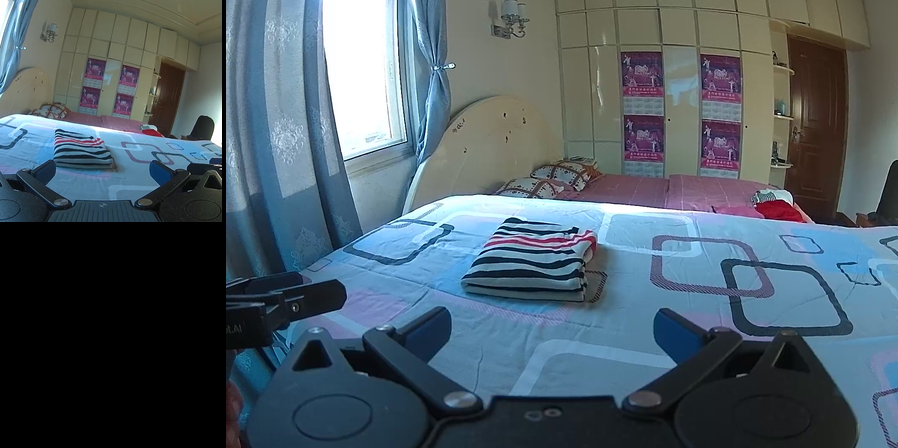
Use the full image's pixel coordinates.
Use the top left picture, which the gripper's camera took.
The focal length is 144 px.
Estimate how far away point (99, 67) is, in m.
2.901
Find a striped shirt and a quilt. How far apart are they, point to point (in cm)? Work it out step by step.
Striped shirt: at (82, 152), depth ≈ 51.8 cm
Quilt: at (8, 147), depth ≈ 48.5 cm
Difference in the image plane ≈ 30.7 cm
Depth difference = 51.8 - 48.5 = 3.3 cm
Straight-line distance = √(difference in the image plane² + depth difference²) = √(30.7² + 3.3²) = 30.9 cm
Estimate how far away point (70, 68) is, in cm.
286.8
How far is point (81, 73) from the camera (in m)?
2.921
